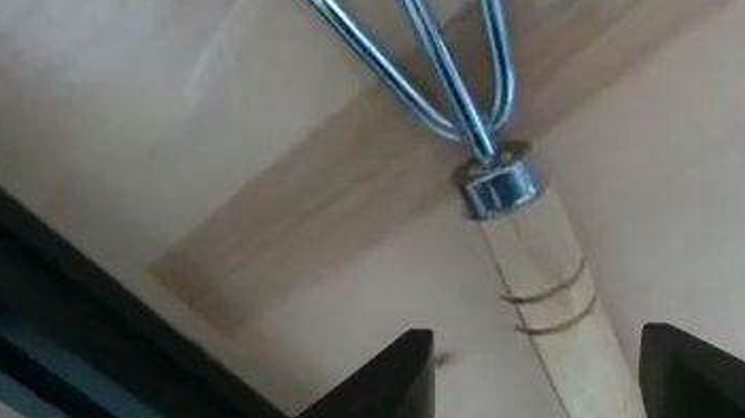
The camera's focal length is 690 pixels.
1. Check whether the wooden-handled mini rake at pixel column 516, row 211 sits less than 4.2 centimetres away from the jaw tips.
Yes.
